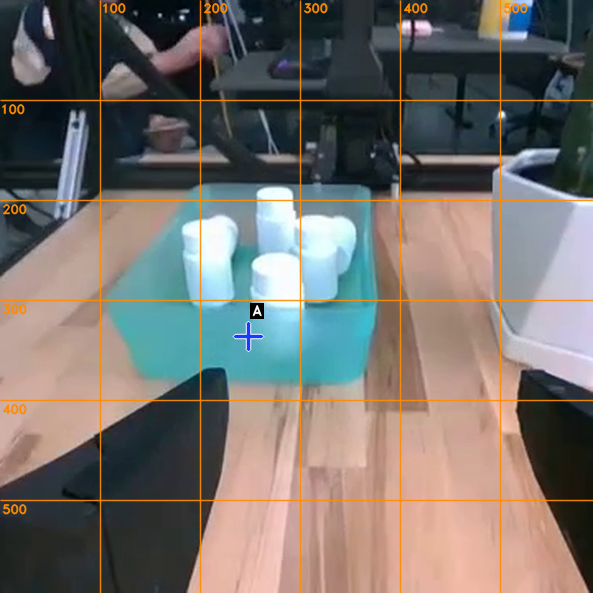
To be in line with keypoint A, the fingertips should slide 68 millimeters left.
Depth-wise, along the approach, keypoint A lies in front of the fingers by 234 millimeters.
